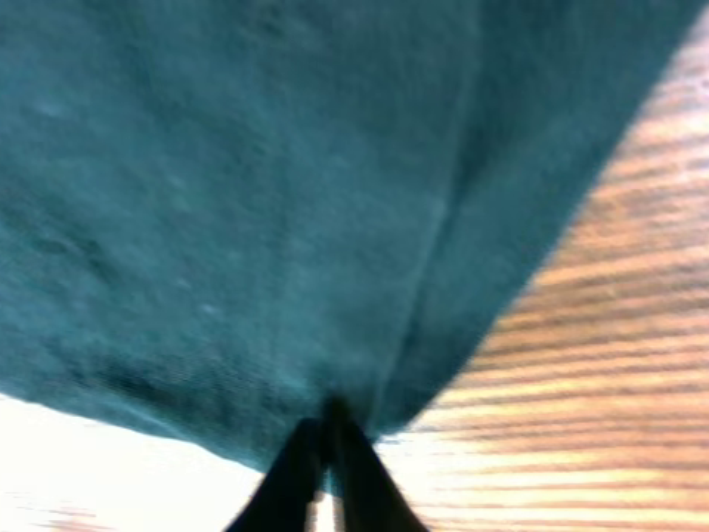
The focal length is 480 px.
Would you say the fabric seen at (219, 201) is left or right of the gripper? I'd say left.
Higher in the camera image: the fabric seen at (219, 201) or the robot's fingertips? In the camera image, the fabric seen at (219, 201) appears higher than the robot's fingertips.
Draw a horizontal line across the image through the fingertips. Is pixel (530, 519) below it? Yes.
